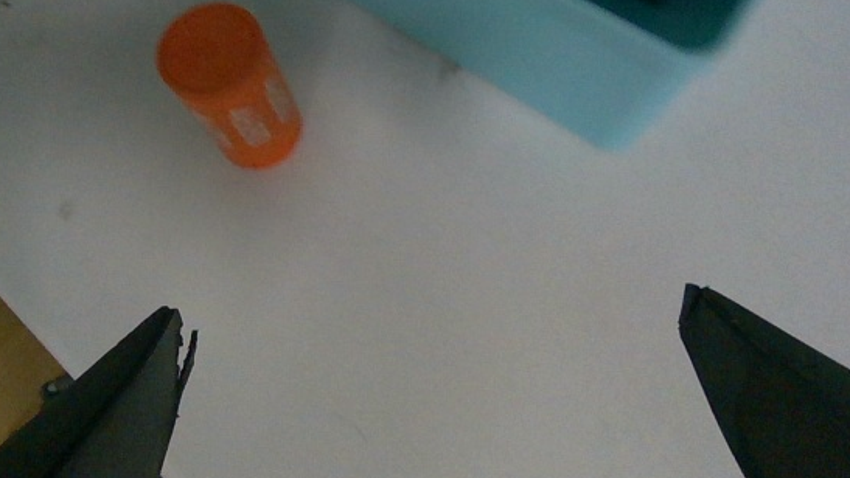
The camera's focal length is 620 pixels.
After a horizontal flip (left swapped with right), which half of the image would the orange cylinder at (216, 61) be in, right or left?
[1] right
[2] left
1
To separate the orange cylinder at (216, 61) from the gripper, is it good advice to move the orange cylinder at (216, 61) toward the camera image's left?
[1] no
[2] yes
2
